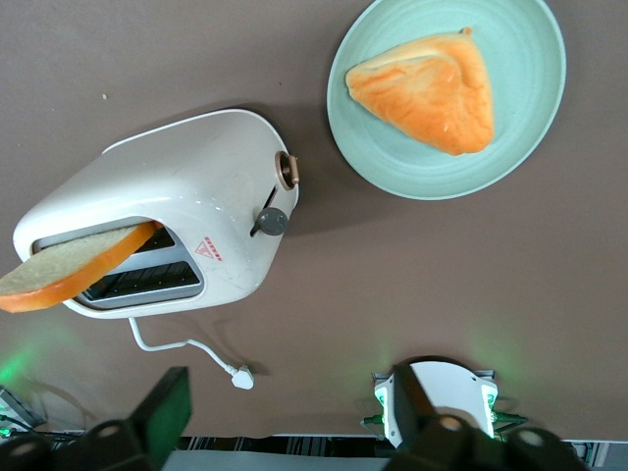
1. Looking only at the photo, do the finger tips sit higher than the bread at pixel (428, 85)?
no
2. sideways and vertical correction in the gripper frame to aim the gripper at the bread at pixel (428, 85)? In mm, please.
98 mm right, 155 mm up
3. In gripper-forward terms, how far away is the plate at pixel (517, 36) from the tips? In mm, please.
181 mm
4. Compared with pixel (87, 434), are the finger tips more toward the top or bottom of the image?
top
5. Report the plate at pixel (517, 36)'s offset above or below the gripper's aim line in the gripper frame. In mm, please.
197 mm up
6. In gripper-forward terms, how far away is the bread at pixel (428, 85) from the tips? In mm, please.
171 mm
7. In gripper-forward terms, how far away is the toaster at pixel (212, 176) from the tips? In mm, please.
136 mm
